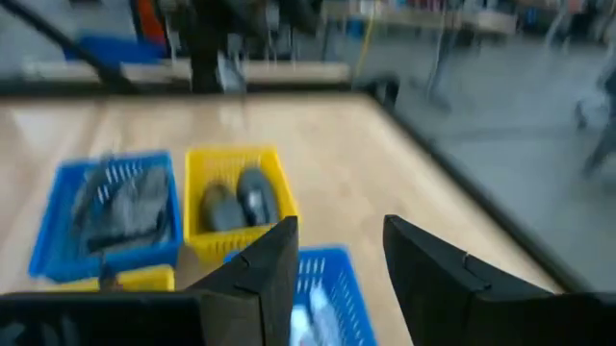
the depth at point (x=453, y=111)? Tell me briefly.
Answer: The camera is 286.2 centimeters from point (x=453, y=111).
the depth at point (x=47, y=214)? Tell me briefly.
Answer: The camera is 28.3 centimeters from point (x=47, y=214).
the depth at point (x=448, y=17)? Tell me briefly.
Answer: The camera is 245.4 centimeters from point (x=448, y=17).
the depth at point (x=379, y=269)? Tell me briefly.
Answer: The camera is 35.3 centimeters from point (x=379, y=269).
